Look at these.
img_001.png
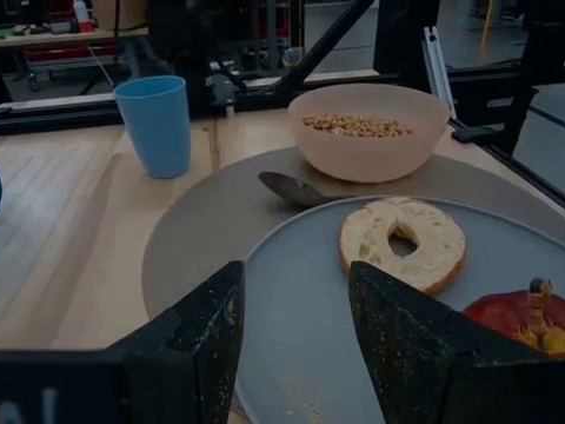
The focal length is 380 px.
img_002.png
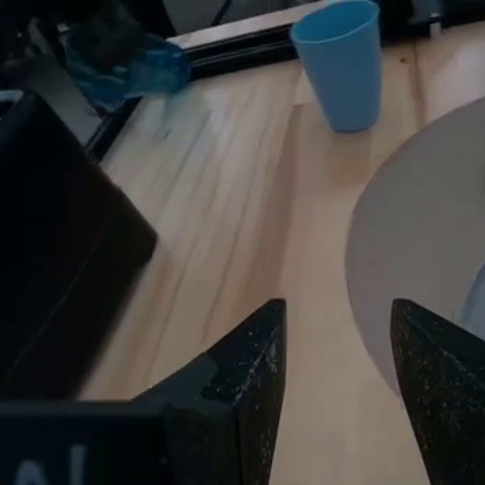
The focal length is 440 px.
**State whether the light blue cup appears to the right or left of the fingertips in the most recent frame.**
right

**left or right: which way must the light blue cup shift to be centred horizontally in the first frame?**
right

